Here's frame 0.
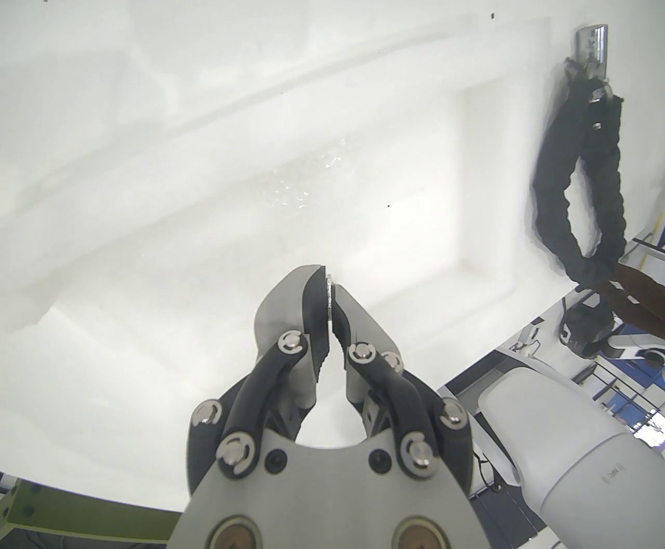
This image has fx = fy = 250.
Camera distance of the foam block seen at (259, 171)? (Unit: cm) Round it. Roughly 12 centimeters.
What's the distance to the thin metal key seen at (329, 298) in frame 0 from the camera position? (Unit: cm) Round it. Roughly 13 centimeters.
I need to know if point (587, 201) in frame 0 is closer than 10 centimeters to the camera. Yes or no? No.
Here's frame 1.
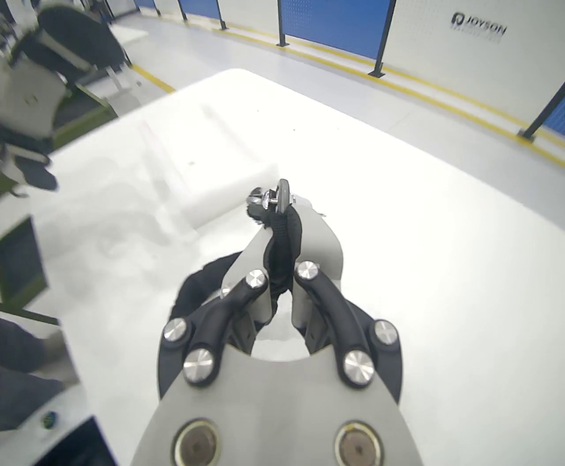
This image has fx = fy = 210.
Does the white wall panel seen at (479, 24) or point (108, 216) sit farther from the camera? The white wall panel seen at (479, 24).
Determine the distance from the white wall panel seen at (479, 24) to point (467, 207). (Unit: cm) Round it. Roughly 234 centimeters.
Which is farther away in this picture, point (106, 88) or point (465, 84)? Point (106, 88).
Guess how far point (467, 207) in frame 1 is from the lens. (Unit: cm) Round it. Roughly 31 centimeters.
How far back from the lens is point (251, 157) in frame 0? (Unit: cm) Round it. Roughly 11 centimeters.
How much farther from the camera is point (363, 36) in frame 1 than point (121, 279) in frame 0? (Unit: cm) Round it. 204 centimeters.
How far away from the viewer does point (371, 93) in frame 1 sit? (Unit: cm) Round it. Roughly 208 centimeters.
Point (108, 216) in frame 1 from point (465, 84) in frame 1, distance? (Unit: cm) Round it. Roughly 279 centimeters.
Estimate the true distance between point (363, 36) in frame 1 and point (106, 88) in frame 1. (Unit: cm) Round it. Roughly 308 centimeters.
